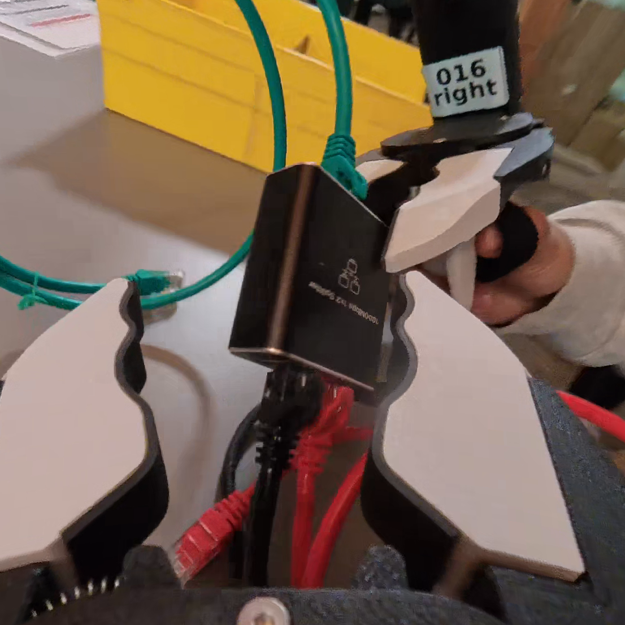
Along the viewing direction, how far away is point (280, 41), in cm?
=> 51.3 cm
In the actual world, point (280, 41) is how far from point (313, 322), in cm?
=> 49.4 cm
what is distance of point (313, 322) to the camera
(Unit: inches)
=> 5.1 in
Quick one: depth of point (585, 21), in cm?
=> 358.2 cm
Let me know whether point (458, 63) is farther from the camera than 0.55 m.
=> nope
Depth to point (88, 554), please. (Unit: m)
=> 0.062 m
